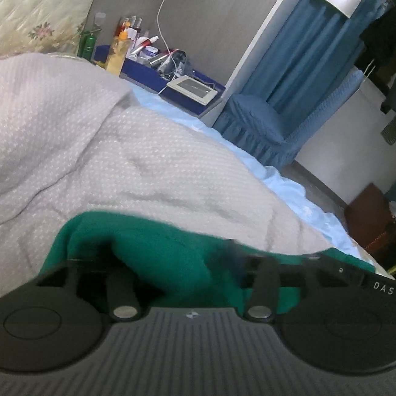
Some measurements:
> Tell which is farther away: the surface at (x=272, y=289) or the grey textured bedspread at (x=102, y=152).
The grey textured bedspread at (x=102, y=152)
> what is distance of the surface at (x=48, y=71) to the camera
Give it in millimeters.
163 mm
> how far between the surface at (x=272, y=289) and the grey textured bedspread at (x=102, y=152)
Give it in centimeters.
17.8 cm
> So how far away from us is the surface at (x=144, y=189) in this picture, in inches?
7.9 in
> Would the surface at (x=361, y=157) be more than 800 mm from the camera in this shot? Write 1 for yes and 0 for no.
1
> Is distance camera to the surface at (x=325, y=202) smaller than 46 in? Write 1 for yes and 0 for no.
0
